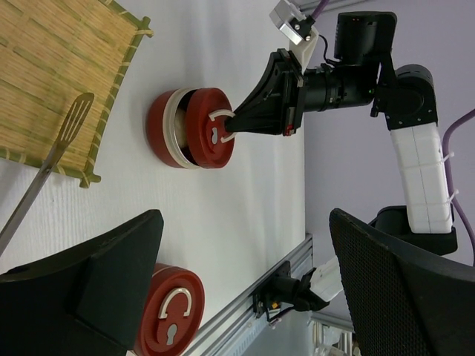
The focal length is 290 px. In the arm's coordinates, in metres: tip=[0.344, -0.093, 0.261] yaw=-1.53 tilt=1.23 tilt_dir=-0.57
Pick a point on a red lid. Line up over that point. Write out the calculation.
Red lid: pixel (174, 309)
Spot straight below the gripper: (32, 201)
Offset right in the image: about 0.140 m
Offset up in the image: about -0.147 m
Image right, in the arm's axes = (cos(yaw), sin(yaw)) = (cos(-1.53), sin(-1.53)) = (0.041, -0.999)
Image up, in the arm's axes = (-sin(yaw), cos(yaw)) = (0.999, 0.041)
Move = offset right * image right + offset up * image up = 0.140 * (0.041, -0.999) + (-0.147) * (0.999, 0.041) = (-0.141, -0.146) m
Goal = tip + move = (0.344, -0.093) + (-0.141, -0.146) = (0.203, -0.239) m
Length of the move = sqrt((-0.141)^2 + (-0.146)^2) = 0.203 m
Lined up to begin with (within 0.02 m)? 0.203 >= 0.02, so no
